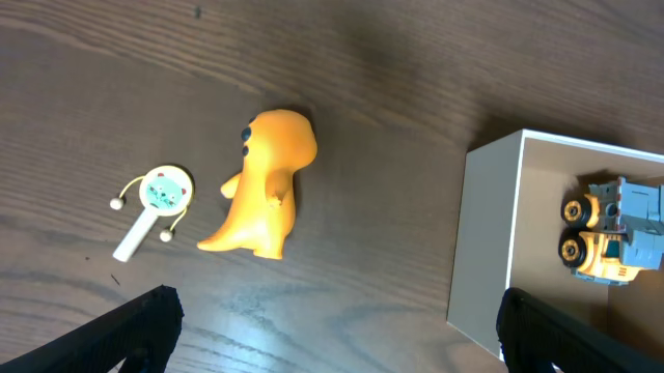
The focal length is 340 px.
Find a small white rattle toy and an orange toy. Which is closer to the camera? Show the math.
Small white rattle toy: pixel (167, 185), depth ≈ 33.6 cm
Orange toy: pixel (280, 149), depth ≈ 29.7 cm
Depths: 29.7 < 33.6
Closer to the camera: orange toy
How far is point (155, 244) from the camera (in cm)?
33.6
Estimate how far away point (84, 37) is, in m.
0.352
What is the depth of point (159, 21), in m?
0.361
